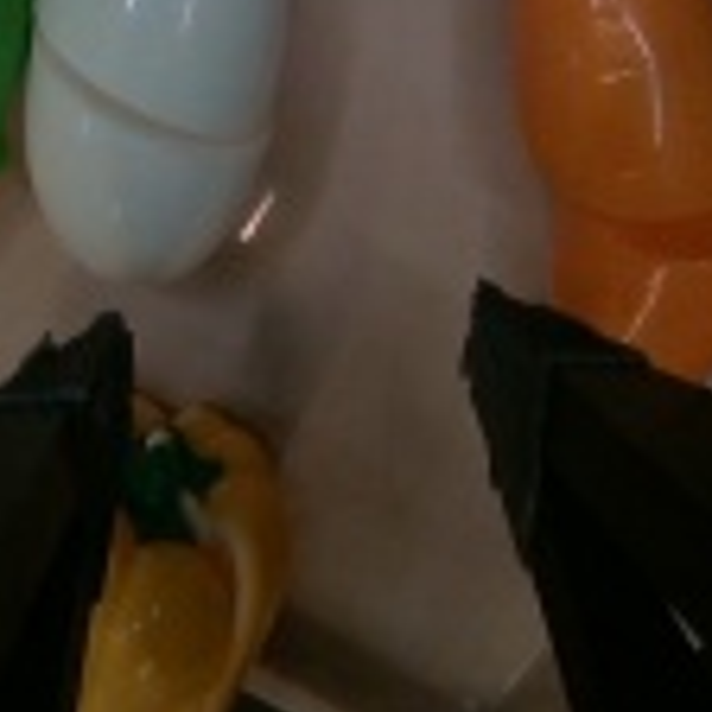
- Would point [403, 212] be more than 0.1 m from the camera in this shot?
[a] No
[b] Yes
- [b]
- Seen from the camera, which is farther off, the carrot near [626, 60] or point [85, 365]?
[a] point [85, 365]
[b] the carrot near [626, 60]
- [b]
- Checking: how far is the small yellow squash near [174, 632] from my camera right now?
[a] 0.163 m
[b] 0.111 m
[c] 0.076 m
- [a]
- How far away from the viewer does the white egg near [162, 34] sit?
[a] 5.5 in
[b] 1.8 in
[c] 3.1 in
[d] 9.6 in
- [a]
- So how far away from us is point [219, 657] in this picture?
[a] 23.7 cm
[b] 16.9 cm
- [b]
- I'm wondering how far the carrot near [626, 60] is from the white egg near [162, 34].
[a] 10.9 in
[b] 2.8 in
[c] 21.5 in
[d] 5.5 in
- [b]
